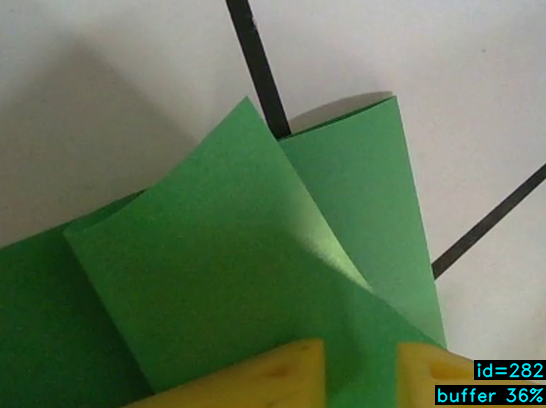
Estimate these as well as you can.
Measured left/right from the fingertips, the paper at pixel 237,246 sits 1.8cm to the left.
